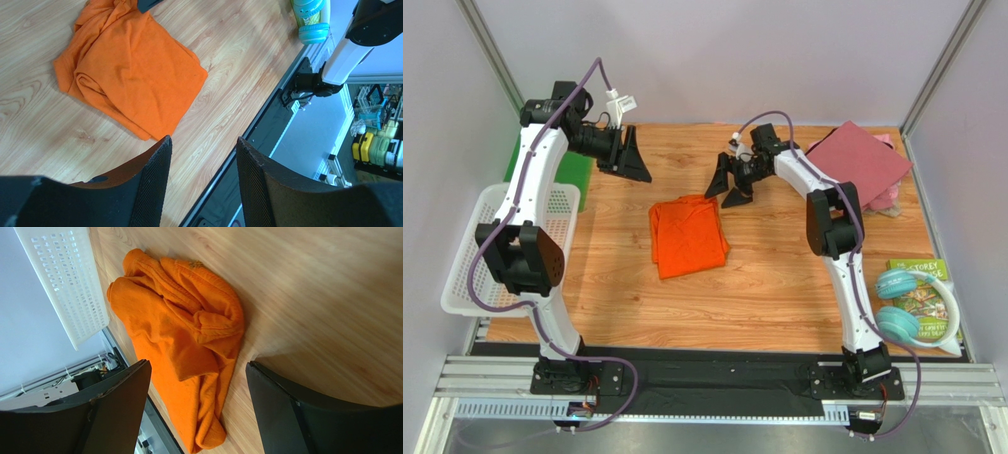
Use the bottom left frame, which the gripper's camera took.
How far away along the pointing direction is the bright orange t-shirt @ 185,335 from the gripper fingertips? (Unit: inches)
approx. 1.1 in
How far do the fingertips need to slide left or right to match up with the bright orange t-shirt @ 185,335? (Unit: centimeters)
left: 1.1 cm
